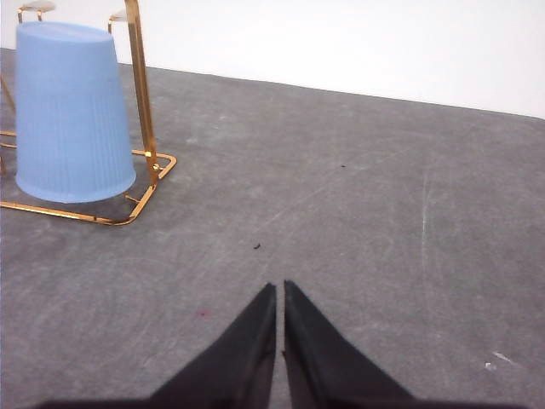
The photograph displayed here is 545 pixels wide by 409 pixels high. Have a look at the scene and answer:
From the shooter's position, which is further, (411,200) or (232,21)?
(232,21)

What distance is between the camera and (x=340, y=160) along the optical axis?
46.5 cm

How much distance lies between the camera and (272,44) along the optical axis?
66.3 cm

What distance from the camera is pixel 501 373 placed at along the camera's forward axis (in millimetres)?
238

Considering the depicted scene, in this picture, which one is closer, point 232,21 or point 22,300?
point 22,300

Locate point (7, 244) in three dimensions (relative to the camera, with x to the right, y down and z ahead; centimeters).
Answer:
(-20.7, 3.1, 29.3)

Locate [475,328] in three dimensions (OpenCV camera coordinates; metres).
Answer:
(0.135, 0.086, 0.267)

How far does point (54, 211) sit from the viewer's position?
32.7cm

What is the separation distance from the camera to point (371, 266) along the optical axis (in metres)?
0.310

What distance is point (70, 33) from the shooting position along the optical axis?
9.70 inches

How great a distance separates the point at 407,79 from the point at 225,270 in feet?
1.713

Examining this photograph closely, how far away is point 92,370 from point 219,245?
12.7 cm

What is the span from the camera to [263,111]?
0.576m

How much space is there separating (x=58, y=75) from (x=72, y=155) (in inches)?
2.06

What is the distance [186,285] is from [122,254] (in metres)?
0.061

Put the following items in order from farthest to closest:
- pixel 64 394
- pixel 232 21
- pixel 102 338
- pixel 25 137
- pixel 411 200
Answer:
pixel 232 21 > pixel 411 200 > pixel 25 137 > pixel 102 338 > pixel 64 394

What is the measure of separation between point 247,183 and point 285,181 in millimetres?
42

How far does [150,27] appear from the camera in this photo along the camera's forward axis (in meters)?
0.677

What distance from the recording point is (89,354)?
0.734 feet

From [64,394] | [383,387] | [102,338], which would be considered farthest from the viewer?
[102,338]

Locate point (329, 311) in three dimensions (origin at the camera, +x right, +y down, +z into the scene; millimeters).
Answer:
(35, 75, 267)

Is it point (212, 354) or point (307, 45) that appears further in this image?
point (307, 45)

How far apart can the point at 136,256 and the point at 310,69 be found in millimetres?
496
